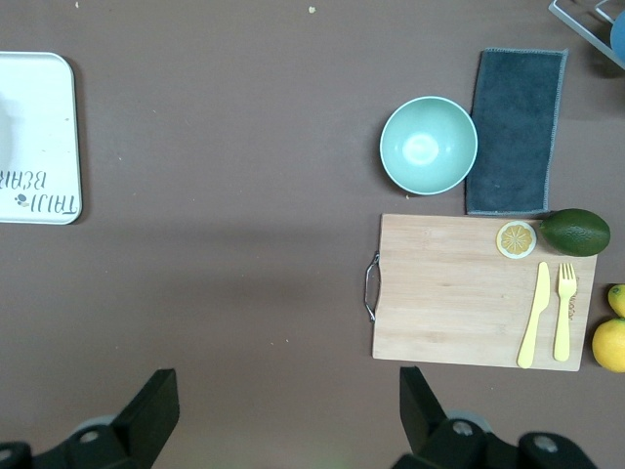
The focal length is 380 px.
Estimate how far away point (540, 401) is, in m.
0.616
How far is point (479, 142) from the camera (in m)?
0.561
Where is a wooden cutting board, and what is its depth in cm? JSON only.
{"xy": [454, 305], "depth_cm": 59.3}
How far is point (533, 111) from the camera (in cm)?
55.0
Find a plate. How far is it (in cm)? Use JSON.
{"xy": [40, 168], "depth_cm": 60.9}
